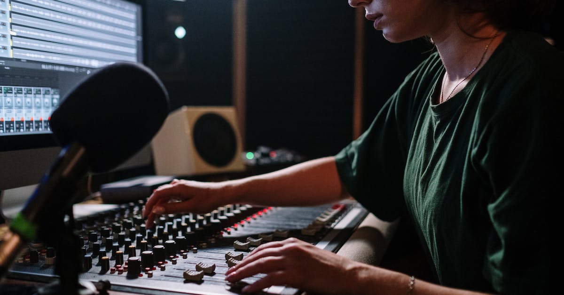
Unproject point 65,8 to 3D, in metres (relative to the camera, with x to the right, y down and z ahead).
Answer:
(-0.50, -0.32, 1.04)

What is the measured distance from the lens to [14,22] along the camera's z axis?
0.90 metres

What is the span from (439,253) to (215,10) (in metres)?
1.98

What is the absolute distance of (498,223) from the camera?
604mm

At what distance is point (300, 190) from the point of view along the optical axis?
113 cm

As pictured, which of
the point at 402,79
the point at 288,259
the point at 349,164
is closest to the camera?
the point at 288,259

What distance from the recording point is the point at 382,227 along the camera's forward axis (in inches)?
41.6

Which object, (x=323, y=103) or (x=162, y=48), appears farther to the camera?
(x=323, y=103)

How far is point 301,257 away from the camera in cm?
64

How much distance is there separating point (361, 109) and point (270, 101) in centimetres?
51

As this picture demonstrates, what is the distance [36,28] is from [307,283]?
2.59 feet

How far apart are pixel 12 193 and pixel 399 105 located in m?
0.92

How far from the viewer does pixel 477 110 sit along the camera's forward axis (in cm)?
73

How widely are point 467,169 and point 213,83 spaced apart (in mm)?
1922

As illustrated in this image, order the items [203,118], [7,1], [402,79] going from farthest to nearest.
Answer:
1. [402,79]
2. [203,118]
3. [7,1]

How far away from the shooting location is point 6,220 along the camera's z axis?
97 cm

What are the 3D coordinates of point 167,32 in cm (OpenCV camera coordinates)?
(-47, -47, 185)

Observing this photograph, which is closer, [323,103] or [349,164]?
[349,164]

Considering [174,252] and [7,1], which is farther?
[7,1]

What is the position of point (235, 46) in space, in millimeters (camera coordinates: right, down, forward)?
(-256, -558, 2475)

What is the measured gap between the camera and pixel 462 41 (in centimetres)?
85

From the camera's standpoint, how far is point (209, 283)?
610mm

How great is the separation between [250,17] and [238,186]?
164cm
